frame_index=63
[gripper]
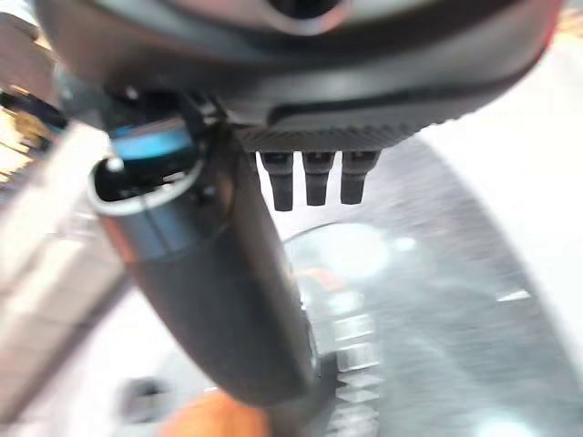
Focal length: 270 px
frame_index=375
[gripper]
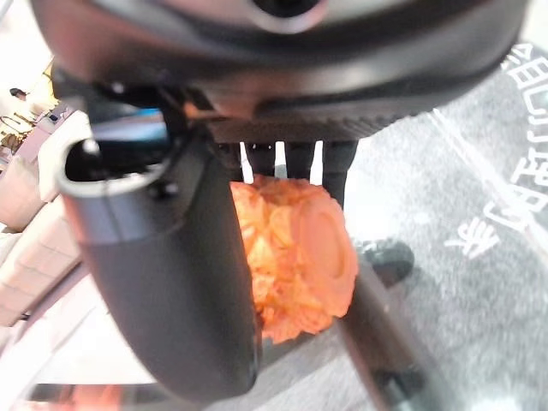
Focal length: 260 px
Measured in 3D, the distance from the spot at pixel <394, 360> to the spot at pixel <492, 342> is 4.2 cm.
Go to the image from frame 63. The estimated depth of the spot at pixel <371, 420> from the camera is 25.1 cm.
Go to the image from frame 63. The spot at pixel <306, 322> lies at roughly 8.6 cm from the camera.
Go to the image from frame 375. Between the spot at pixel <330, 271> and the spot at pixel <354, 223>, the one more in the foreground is the spot at pixel <330, 271>.
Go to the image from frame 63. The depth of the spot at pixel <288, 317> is 7.3 cm.
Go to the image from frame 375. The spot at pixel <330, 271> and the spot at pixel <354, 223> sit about 7.6 cm from each other.
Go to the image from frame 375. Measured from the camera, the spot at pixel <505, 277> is 11.3 cm away.
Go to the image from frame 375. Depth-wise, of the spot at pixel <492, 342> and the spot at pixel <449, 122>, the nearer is the spot at pixel <492, 342>.
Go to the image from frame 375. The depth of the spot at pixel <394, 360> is 12.7 cm.
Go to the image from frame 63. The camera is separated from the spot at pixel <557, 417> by 22.9 cm.
